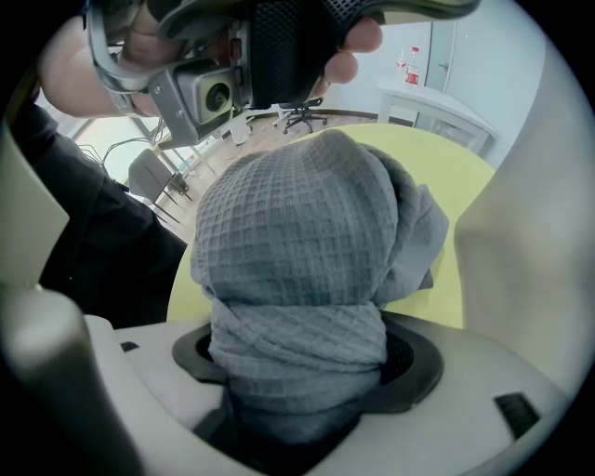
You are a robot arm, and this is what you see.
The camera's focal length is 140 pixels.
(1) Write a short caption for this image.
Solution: Grey waffle-weave cloth held in a gripper
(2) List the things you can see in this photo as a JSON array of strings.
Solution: ["grey waffle-weave cloth", "yellow-green round surface", "gripper", "hand", "camera-like device", "office chair", "white table", "bottle with red cap and label"]
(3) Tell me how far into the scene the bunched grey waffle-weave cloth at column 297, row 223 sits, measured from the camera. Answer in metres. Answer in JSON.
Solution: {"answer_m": 0.07}
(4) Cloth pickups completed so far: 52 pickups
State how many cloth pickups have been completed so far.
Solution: So far, 52 pickups have been completed.
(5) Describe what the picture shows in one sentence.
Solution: A bunched grey waffle-weave cloth is held in a gripper above a yellow-green surface, with a person's hand on a device overhead and a room with chairs and a white table behind.
